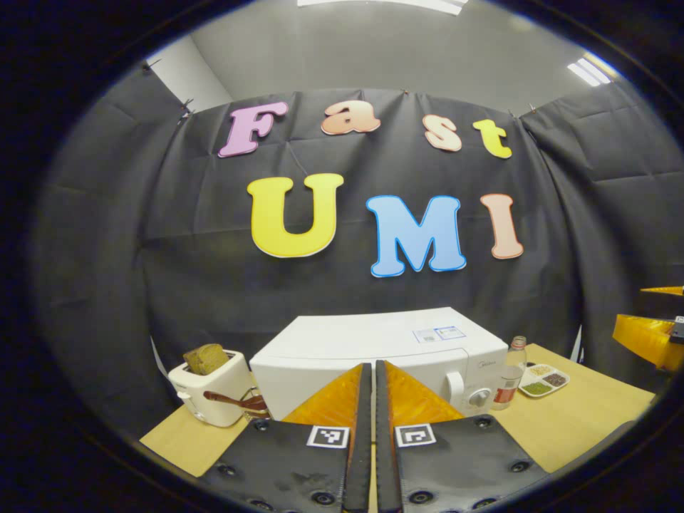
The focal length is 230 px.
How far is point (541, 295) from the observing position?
688 millimetres

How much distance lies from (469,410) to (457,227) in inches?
28.46

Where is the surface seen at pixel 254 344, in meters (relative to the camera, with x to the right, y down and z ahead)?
(-0.326, 0.355, 0.725)

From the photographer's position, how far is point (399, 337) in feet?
1.284

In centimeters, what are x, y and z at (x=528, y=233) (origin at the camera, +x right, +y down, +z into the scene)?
(82.0, -12.4, 75.6)

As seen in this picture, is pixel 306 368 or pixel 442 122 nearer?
pixel 306 368

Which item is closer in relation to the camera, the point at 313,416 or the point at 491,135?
the point at 313,416

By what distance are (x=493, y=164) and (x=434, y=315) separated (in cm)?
90.1

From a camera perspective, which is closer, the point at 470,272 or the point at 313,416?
the point at 313,416

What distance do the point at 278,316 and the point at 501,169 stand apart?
121.8 centimetres

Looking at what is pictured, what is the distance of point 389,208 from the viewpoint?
79.3 centimetres

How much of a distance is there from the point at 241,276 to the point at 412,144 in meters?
0.906

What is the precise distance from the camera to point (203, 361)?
1.360 ft

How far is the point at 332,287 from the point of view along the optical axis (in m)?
0.776

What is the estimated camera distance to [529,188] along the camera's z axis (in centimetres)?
79.9

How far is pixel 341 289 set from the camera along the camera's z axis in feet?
2.549

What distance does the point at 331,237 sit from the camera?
78.0 centimetres

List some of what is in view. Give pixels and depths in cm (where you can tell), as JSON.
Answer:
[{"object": "divided plate", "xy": [543, 380], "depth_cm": 35.4}, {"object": "toaster", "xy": [224, 378], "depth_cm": 41.5}, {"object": "table", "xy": [577, 417]}, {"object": "microwave oven", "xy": [371, 360]}]
